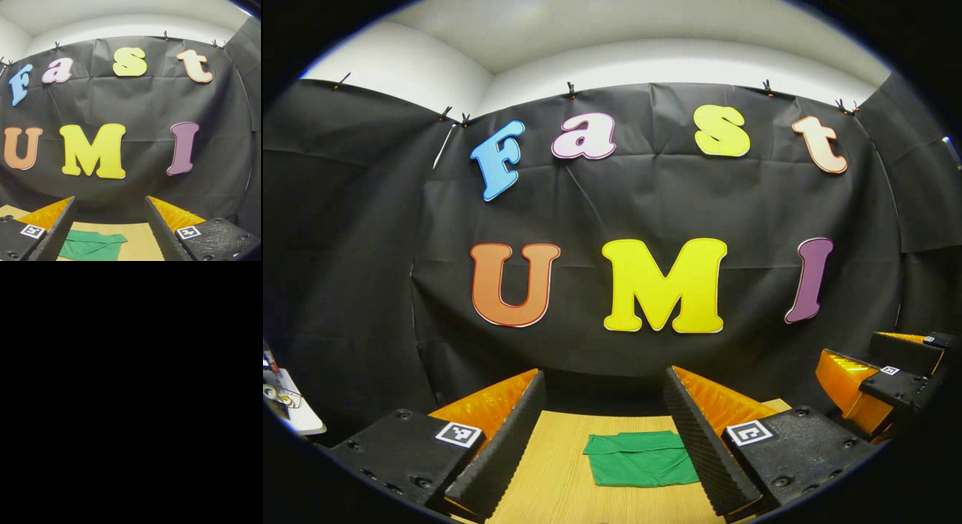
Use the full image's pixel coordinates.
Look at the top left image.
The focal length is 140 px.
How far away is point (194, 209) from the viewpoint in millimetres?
634

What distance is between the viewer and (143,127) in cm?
69.8

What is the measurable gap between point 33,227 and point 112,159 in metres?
0.617

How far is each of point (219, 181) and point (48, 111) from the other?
1.146 meters

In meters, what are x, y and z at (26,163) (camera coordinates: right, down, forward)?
(-0.610, 0.216, 0.622)

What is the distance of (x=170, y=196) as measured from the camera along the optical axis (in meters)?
0.666

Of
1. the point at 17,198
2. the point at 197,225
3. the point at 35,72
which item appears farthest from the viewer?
the point at 35,72

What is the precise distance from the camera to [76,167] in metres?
0.652

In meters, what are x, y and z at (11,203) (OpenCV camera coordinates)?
(-0.819, 0.582, 0.551)

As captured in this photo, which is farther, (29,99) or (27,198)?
(29,99)

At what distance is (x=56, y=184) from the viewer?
0.624m

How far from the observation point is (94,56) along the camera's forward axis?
78.3 centimetres

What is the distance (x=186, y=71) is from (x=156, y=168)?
0.680m

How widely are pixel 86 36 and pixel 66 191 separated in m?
1.315

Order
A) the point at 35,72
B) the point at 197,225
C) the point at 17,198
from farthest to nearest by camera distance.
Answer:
1. the point at 35,72
2. the point at 17,198
3. the point at 197,225

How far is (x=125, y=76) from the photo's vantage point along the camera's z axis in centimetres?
77.1

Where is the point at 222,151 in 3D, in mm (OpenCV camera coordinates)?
(554, 126, 678)

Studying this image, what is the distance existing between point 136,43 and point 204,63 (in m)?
0.500

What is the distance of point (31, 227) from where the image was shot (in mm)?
49

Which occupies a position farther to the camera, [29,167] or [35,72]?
[35,72]

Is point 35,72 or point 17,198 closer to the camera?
point 17,198

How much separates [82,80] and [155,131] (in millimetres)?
555

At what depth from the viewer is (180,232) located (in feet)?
0.200
